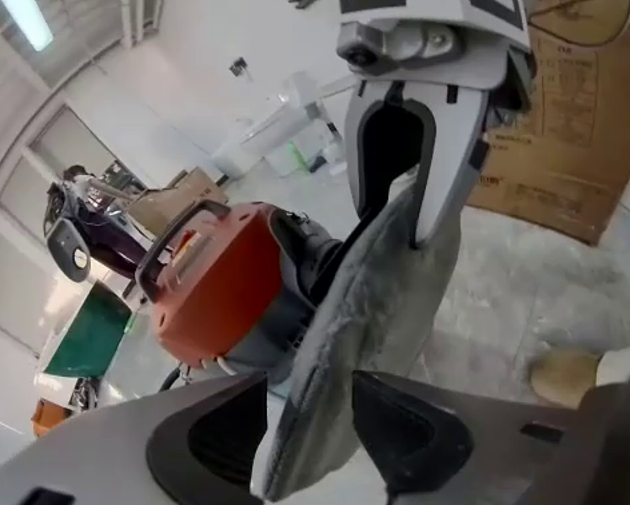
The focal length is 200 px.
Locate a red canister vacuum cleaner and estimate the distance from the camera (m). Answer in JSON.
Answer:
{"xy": [222, 291], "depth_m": 0.153}

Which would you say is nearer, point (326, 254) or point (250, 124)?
point (326, 254)

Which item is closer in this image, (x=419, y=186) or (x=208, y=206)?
(x=419, y=186)

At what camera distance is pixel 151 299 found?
7.38 inches

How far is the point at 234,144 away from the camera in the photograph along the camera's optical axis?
2.283 meters

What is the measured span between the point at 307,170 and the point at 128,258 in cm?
155.3

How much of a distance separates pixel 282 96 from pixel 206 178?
1.061m

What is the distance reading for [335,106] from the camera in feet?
2.106

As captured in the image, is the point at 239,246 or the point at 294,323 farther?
the point at 294,323

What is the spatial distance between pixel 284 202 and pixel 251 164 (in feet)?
5.213

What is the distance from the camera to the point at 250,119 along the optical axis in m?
2.337

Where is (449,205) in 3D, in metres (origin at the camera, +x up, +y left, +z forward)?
(0.028, -0.075, 0.102)

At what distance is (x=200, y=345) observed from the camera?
14.9 centimetres

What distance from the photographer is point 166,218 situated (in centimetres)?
164.1

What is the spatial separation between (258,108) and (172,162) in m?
1.416

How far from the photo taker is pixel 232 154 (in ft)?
7.598

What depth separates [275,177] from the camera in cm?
171.1

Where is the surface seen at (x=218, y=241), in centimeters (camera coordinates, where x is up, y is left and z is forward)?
(1.2, 9.3, 18.5)
